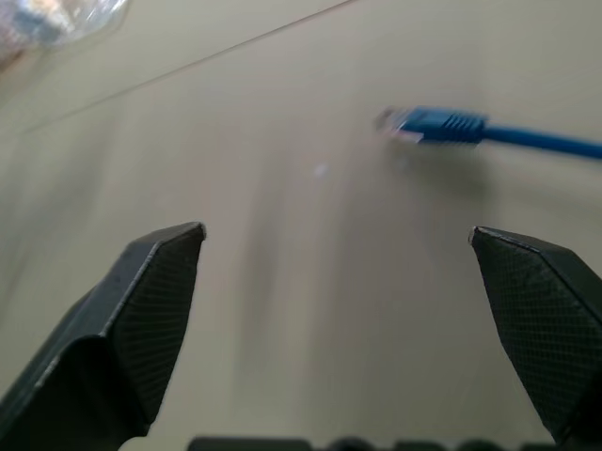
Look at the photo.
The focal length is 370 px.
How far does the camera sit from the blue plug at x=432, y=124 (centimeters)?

around 13.8 centimeters

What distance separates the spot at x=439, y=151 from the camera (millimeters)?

around 149 millimeters

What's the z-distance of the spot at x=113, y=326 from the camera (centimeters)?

around 5.8 centimeters

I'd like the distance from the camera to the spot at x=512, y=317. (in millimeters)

around 80 millimeters

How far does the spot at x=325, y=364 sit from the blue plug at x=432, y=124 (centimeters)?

around 9.9 centimeters

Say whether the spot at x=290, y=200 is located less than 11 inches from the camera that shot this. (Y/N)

Y

